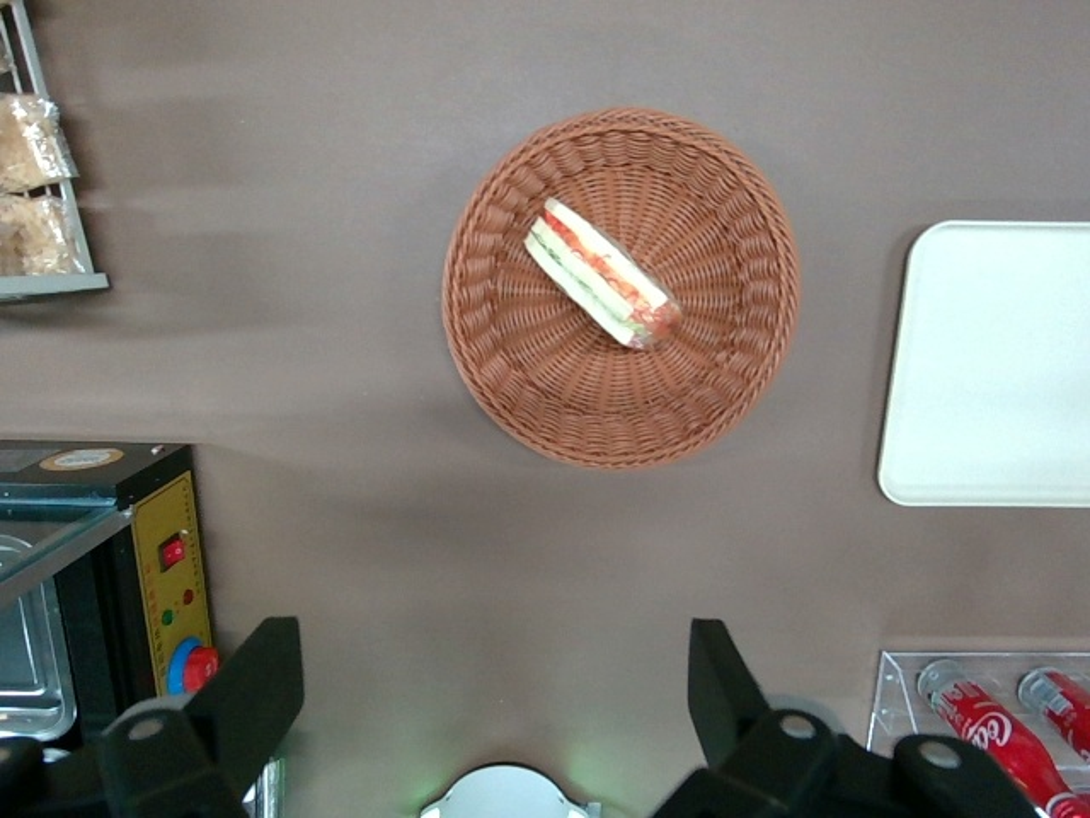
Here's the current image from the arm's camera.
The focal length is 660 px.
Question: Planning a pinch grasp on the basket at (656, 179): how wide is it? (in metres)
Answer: 0.292m.

